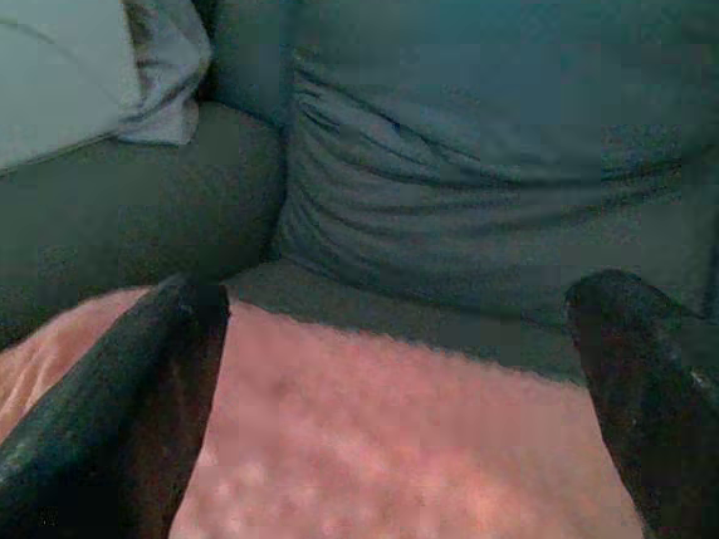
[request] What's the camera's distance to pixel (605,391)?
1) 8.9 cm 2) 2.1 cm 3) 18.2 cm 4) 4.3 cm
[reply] 1
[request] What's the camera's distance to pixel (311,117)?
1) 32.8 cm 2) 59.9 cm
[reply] 2
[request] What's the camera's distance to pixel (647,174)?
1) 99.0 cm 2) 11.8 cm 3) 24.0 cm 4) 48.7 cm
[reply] 4
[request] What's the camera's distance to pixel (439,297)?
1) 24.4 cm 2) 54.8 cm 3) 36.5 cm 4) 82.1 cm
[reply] 2
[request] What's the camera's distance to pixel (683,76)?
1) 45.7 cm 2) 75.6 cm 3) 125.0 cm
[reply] 1
